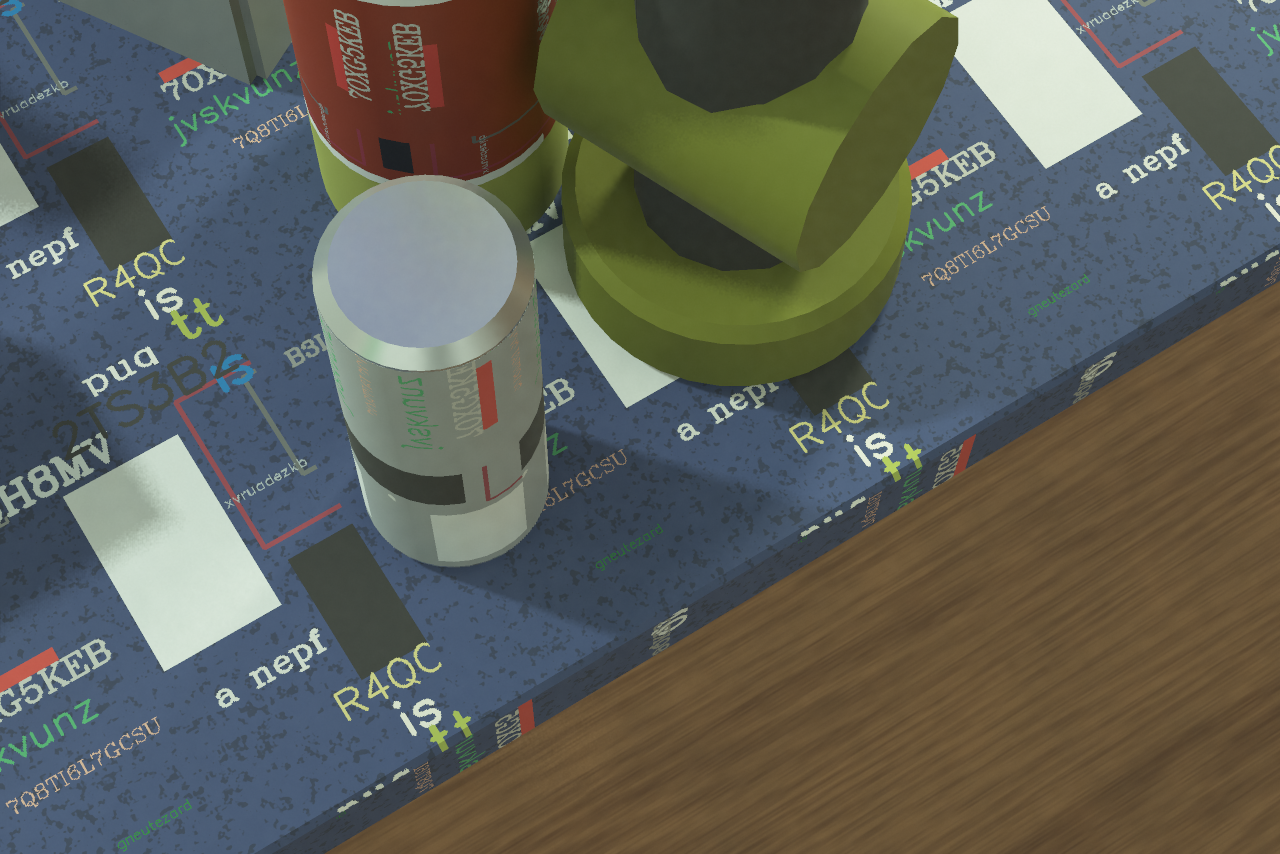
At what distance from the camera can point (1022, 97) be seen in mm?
758

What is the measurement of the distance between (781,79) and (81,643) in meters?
0.252

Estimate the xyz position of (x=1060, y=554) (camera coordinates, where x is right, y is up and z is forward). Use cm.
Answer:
(29.4, -8.9, 171.2)

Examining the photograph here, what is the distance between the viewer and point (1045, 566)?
170.8cm

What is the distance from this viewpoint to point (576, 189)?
0.703 metres

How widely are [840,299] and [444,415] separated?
0.144 m

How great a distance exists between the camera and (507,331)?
57.7 centimetres

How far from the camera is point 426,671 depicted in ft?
2.226

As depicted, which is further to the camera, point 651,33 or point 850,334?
point 850,334

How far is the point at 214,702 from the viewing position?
0.674 meters

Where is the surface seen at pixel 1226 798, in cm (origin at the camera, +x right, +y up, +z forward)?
(39.2, -24.9, 163.9)

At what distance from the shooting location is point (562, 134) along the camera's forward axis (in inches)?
28.47

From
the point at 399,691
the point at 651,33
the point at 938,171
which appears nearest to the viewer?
the point at 651,33

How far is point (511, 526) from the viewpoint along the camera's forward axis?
0.675m

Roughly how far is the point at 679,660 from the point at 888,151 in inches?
41.37

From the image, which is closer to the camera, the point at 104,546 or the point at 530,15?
the point at 530,15

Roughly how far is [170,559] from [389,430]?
115 mm

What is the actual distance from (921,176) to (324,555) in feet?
0.704

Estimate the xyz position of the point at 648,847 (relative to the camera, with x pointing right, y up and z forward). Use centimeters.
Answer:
(0.6, -27.8, 162.3)

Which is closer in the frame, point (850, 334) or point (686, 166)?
point (686, 166)

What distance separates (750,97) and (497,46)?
0.246ft

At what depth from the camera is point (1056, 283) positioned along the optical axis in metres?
0.731

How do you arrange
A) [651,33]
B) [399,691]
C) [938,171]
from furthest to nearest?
[938,171] > [399,691] > [651,33]
